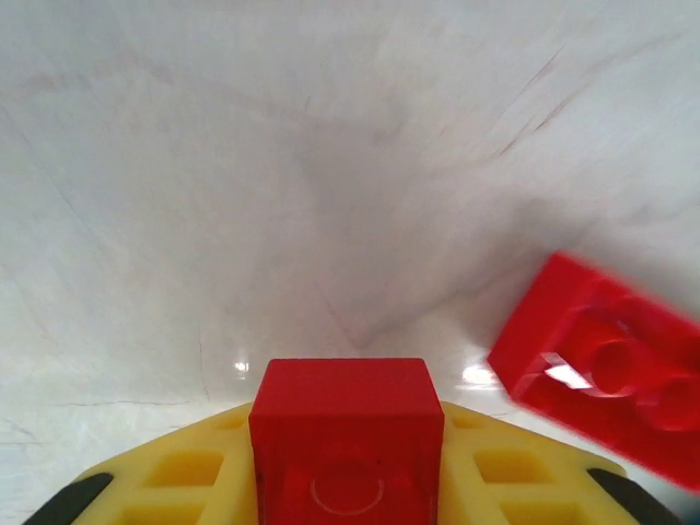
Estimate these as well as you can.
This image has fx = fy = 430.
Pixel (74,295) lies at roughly 10.9 cm from the camera.
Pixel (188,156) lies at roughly 10.0 cm from the camera.
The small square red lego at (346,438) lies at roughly 7.1 cm from the camera.
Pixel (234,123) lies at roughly 9.8 cm from the camera.
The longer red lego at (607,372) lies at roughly 8.7 cm from the camera.
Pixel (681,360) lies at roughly 8.7 cm from the camera.
